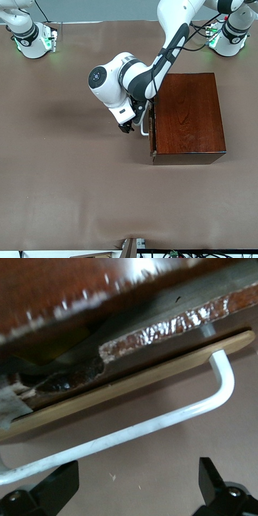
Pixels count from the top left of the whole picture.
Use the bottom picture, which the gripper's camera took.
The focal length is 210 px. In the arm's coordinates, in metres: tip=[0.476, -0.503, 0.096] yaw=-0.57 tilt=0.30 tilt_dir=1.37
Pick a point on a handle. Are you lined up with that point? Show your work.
Handle: pixel (138, 431)
Where the gripper would land: (152, 453)
Offset right in the image ≈ 0.010 m (as if seen from straight overhead; perspective puts the point's pixel left of the landing spot)
Offset up in the image ≈ 0.029 m
Image right, in the arm's axes = (cos(yaw), sin(yaw)) = (cos(-0.57), sin(-0.57)) = (0.842, -0.540)
Image up, in the arm's axes = (-sin(yaw), cos(yaw)) = (0.540, 0.842)
Move = offset right × image right + offset up × image up = 0.010 × (0.842, -0.540) + 0.029 × (0.540, 0.842) = (0.024, 0.019) m
Goal = tip + move = (0.476, -0.503) + (0.024, 0.019) = (0.500, -0.484) m
Distance to move = √(0.024² + 0.019²) = 0.031 m
Lined up (within 0.02 m)? 0.031 ≥ 0.02, so no
